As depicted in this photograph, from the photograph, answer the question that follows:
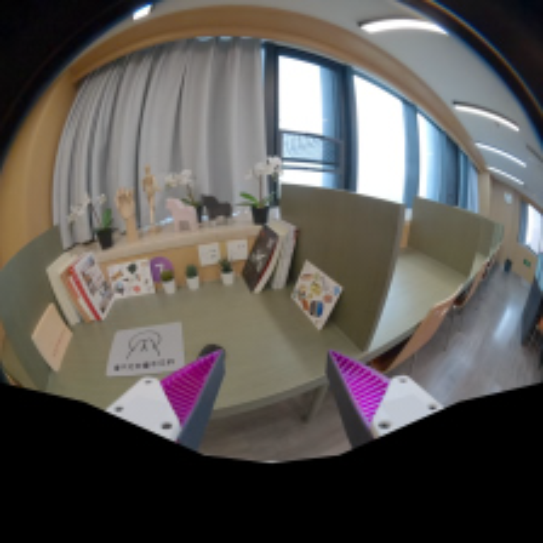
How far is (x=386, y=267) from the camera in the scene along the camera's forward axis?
40.3 cm

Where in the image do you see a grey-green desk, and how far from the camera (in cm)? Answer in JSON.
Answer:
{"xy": [231, 328], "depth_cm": 61.5}

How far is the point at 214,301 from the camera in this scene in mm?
743

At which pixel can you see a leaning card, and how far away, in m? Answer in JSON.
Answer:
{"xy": [316, 294], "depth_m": 0.652}

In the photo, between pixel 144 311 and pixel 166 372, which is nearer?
pixel 166 372

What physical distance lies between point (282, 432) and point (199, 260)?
0.994 m

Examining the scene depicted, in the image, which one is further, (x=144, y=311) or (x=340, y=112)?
(x=340, y=112)

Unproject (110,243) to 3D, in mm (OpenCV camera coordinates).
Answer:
(-700, -118, 712)

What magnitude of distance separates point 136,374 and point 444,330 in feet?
7.630

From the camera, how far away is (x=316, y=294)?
2.141ft

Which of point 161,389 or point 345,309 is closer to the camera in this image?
point 161,389

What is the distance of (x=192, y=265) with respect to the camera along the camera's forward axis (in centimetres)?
80.4

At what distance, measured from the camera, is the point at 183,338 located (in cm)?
56.7

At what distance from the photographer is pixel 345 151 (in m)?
1.430

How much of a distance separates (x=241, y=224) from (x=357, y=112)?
1.412 meters

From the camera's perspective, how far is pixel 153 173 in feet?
3.053

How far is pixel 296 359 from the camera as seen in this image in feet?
1.648

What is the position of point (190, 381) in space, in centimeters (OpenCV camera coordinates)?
(-4.7, 6.4, 10.4)

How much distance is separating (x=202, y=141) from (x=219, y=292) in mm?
788
